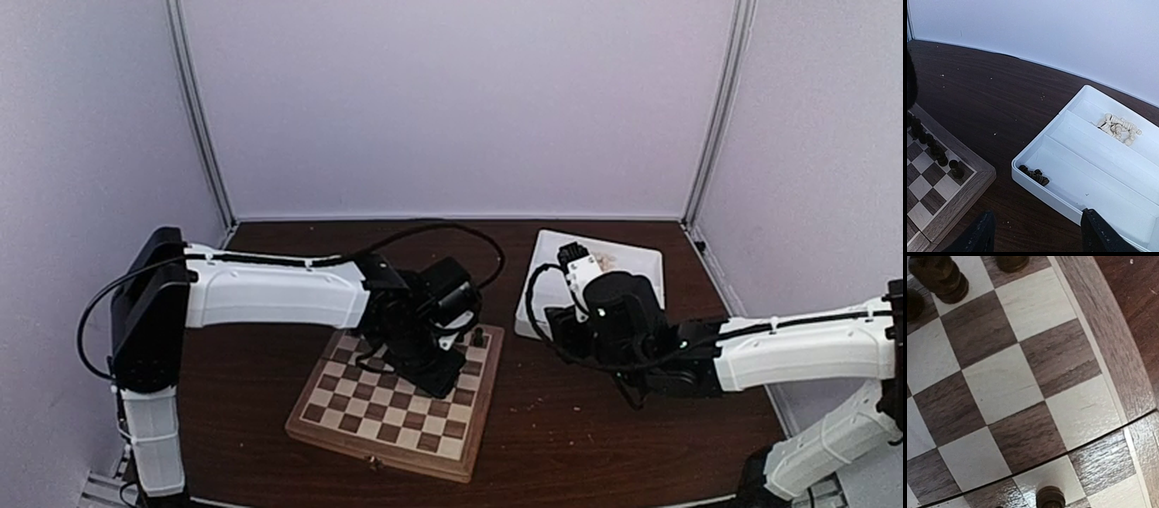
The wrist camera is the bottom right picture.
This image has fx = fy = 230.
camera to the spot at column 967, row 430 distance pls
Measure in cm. The spot at column 967, row 430 sits about 11 cm away.
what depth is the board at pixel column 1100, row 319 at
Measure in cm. It's 11 cm away.
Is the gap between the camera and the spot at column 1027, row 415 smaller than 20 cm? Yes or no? yes
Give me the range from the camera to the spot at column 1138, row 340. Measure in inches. The depth is 5 in.
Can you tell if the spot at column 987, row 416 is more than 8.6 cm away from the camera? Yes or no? yes
